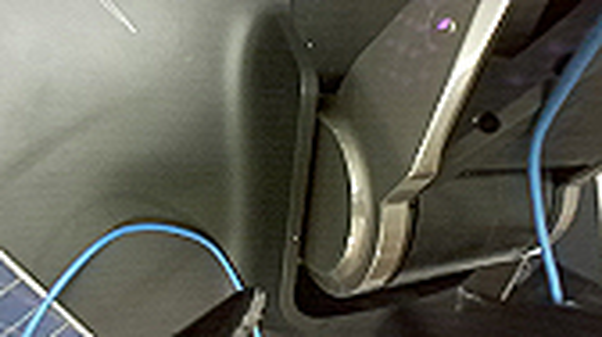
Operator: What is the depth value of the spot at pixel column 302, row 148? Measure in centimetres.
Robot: around 19.0 cm
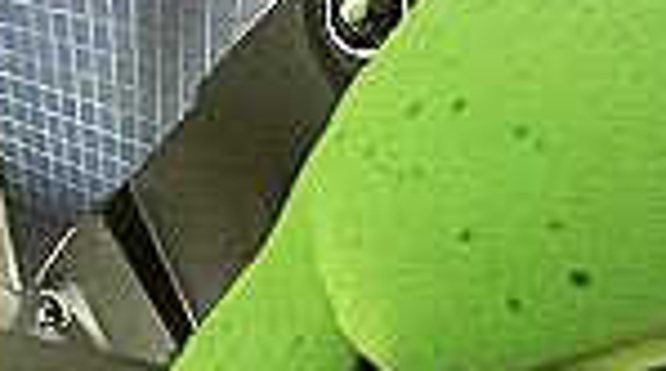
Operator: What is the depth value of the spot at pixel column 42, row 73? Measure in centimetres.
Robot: around 79.5 cm
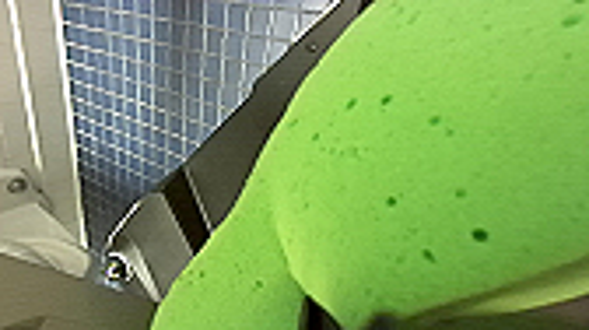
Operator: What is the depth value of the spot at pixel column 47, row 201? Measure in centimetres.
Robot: around 98.1 cm
